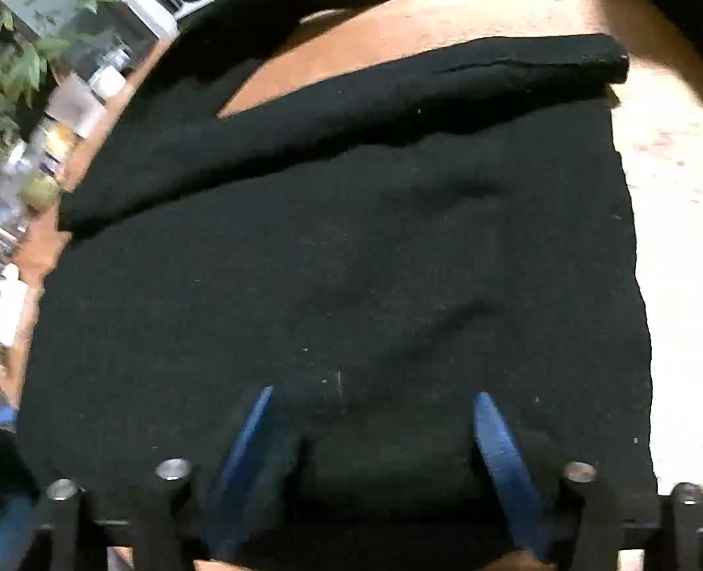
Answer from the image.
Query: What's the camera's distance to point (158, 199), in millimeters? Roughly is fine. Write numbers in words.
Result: two hundred ninety-four millimetres
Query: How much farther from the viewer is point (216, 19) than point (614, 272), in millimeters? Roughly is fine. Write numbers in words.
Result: one hundred seventy-five millimetres
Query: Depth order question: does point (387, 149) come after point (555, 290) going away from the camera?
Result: yes
